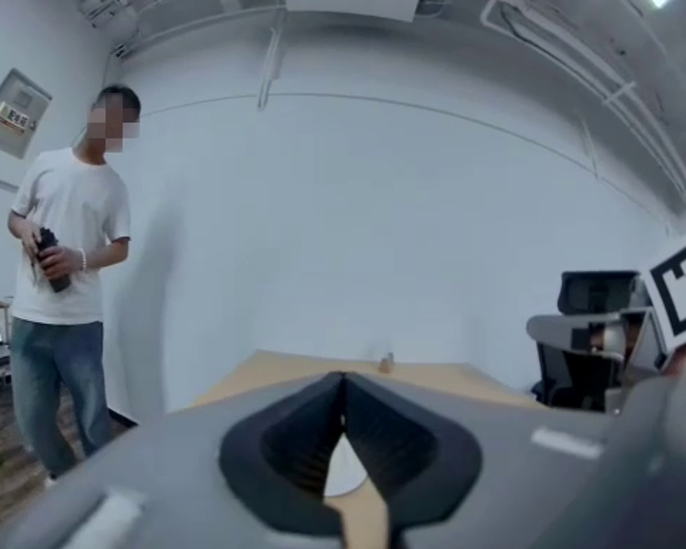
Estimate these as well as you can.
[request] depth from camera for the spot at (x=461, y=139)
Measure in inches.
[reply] 41.9
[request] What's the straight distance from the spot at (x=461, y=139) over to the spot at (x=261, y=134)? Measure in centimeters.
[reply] 115.0
